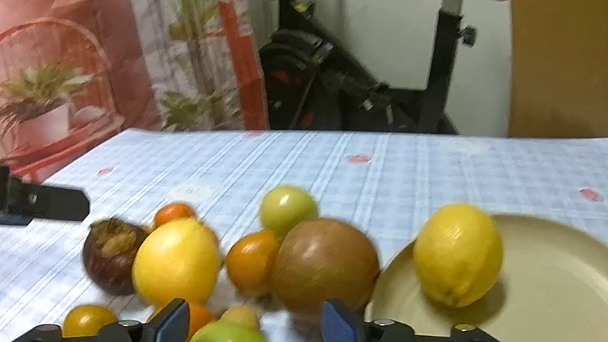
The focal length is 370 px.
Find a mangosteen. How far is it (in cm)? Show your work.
Location: (110, 254)
Edges: (103, 292), (120, 218)
Apparent size = sqrt((120 - 103)^2 + (292 - 218)^2) = 76 px
Physical size: about 5.3 cm
Distance from the camera = focal length * physical size / apparent size = 370 * 5.3 / 76 = 25.8 cm
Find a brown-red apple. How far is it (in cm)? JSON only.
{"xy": [324, 266], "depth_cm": 19.2}
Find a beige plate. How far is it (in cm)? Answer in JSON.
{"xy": [563, 309], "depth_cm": 16.5}
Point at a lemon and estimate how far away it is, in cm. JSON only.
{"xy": [457, 254], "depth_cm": 17.3}
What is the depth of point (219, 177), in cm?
41.1
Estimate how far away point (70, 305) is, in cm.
26.6
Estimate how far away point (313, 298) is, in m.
0.191
